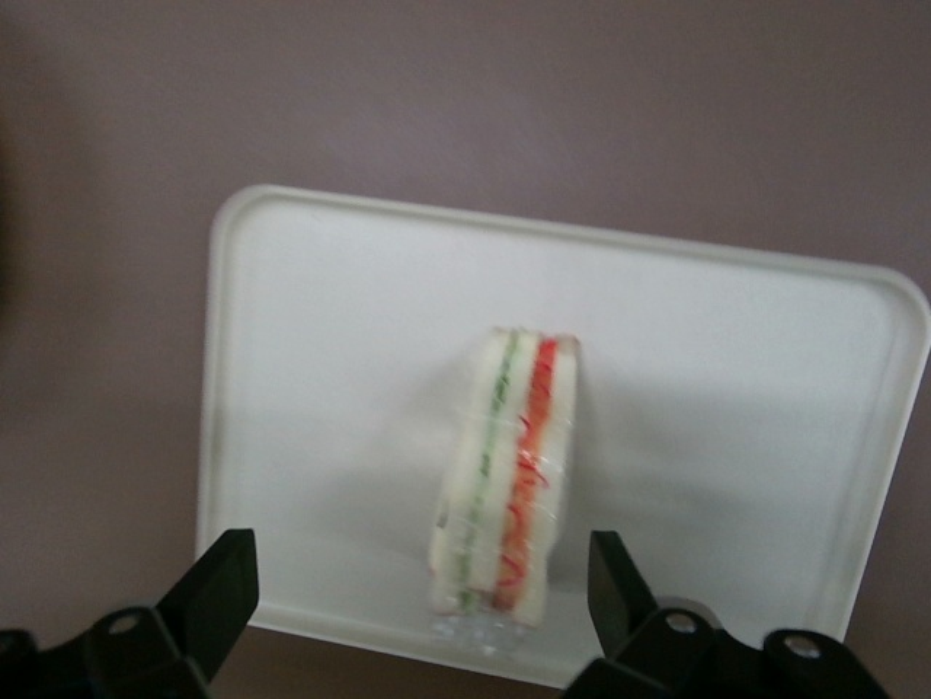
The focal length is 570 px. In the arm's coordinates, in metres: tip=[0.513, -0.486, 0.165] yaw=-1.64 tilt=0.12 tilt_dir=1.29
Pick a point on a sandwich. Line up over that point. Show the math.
Sandwich: pixel (508, 481)
Going straight down, the gripper lands at: (468, 434)
Offset right in the picture ≈ 0.019 m
Offset up in the picture ≈ -0.018 m
Picture right, in the arm's axes = (cos(yaw), sin(yaw)) = (cos(-1.64), sin(-1.64)) = (-0.069, -0.998)
Picture up, in the arm's axes = (-sin(yaw), cos(yaw)) = (0.998, -0.069)
Move = offset right × picture right + offset up × picture up = 0.019 × (-0.069, -0.998) + (-0.018) × (0.998, -0.069) = (-0.019, -0.018) m
New position = tip + move = (0.513, -0.486) + (-0.019, -0.018) = (0.494, -0.504) m
Length of the move = √((-0.019)² + (-0.018)²) = 0.026 m
Lined up already (within 0.02 m)? 0.026 ≥ 0.02, so no
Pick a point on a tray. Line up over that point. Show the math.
Tray: pixel (335, 366)
Going straight down, the gripper lands at: (468, 434)
Offset right in the picture ≈ -0.083 m
Offset up in the picture ≈ 0.024 m
Picture right, in the arm's axes = (cos(yaw), sin(yaw)) = (cos(-1.64), sin(-1.64)) = (-0.069, -0.998)
Picture up, in the arm's axes = (-sin(yaw), cos(yaw)) = (0.998, -0.069)
Move = offset right × picture right + offset up × picture up = -0.083 × (-0.069, -0.998) + 0.024 × (0.998, -0.069) = (0.030, 0.081) m
New position = tip + move = (0.513, -0.486) + (0.030, 0.081) = (0.543, -0.405) m
Length of the move = √(0.030² + 0.081²) = 0.086 m
Lined up already (within 0.02 m)? 0.086 ≥ 0.02, so no
